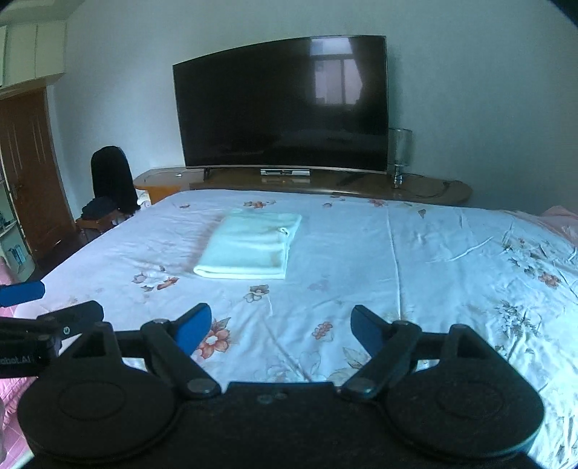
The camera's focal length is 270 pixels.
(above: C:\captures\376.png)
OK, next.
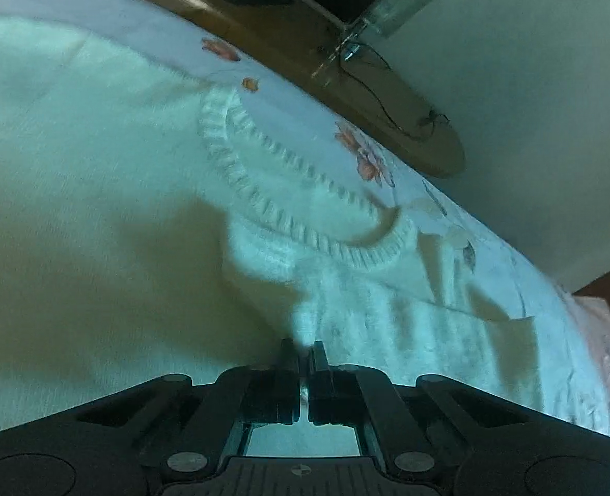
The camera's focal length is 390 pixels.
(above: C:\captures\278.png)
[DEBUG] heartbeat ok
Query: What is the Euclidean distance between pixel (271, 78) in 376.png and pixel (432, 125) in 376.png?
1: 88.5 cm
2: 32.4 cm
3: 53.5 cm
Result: 1
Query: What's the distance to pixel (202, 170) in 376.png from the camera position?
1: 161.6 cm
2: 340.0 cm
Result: 1
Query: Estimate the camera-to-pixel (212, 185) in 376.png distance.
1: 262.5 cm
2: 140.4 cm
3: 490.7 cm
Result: 2
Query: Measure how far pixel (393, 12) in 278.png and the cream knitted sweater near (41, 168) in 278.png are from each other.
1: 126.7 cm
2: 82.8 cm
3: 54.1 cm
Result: 2
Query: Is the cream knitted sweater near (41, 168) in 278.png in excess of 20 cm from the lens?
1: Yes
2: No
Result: 2
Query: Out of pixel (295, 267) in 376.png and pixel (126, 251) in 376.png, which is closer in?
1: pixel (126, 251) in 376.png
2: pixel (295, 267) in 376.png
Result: 2
